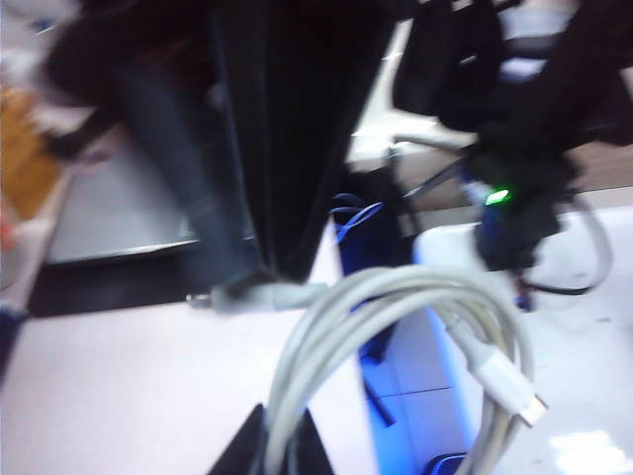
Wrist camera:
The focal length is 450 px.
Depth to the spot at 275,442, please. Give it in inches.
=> Roughly 3.6in.
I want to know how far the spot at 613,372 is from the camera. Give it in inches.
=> Roughly 15.1in.
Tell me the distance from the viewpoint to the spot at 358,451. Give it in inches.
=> Looks like 13.9in.
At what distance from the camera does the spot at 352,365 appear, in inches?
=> Close to 15.7in.
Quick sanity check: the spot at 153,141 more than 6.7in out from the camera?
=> No
